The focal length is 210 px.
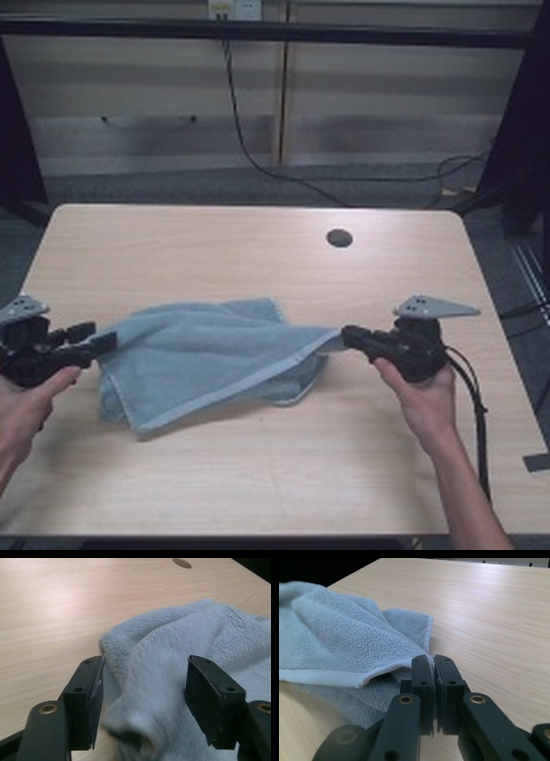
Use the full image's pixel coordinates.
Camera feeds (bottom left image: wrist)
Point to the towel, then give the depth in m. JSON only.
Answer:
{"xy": [233, 640], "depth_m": 0.200}

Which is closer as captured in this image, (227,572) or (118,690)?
(118,690)

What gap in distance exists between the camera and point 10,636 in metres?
0.211

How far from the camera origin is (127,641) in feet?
0.588

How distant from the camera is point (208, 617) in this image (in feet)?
0.629

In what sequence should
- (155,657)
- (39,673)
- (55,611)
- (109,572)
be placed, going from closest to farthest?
1. (155,657)
2. (39,673)
3. (55,611)
4. (109,572)

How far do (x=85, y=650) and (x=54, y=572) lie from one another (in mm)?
166

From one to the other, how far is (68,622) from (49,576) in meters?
0.104

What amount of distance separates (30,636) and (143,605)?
0.571ft

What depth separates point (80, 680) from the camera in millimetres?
80

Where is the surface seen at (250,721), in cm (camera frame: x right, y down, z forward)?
(3.5, 1.9, 6.6)

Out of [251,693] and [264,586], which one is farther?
[264,586]

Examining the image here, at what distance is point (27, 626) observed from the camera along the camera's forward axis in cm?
22.7

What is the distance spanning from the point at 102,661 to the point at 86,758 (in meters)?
0.096

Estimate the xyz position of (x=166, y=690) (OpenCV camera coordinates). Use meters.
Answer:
(0.016, 0.016, 0.112)

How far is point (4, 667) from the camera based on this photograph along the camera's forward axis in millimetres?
187

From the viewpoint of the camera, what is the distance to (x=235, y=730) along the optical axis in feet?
0.246

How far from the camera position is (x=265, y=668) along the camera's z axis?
217mm
